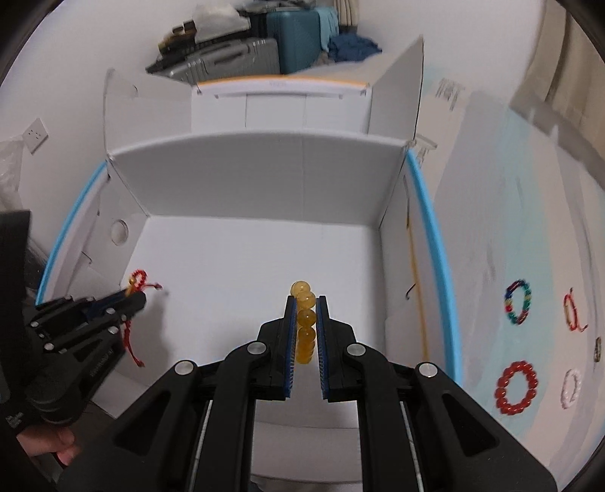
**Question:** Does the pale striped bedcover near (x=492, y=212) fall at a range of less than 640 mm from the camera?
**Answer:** Yep

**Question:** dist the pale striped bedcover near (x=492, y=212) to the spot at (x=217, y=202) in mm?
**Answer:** Approximately 425 mm.

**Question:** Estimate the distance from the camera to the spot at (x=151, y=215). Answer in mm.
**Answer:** The depth is 282 mm.

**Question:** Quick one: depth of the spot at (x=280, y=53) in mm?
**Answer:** It's roughly 649 mm from the lens.

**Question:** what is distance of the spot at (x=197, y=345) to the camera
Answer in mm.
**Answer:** Somewhere near 199 mm.

